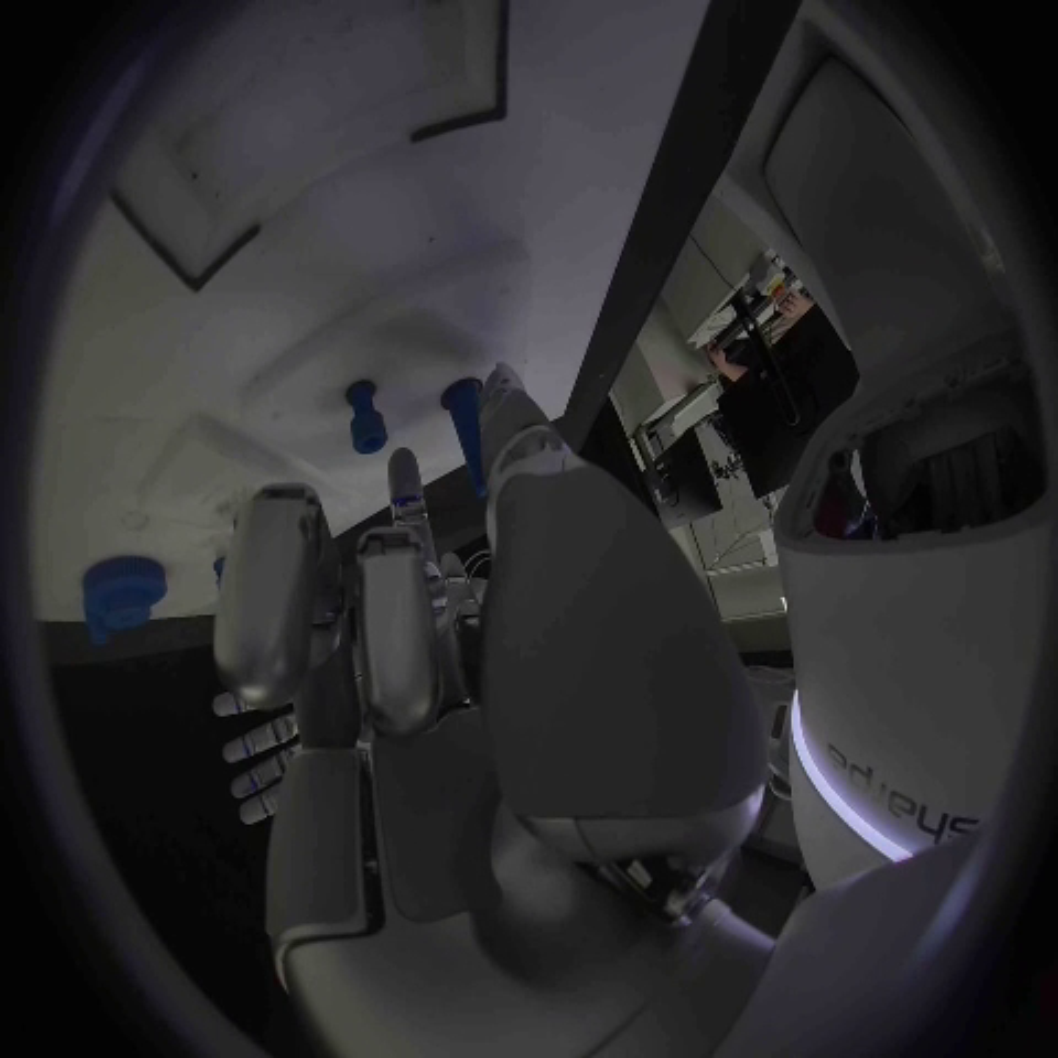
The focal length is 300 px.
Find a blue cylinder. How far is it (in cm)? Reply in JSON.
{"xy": [369, 428], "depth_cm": 9.6}
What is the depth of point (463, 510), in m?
0.357
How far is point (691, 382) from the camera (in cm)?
124.1
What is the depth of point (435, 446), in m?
0.179
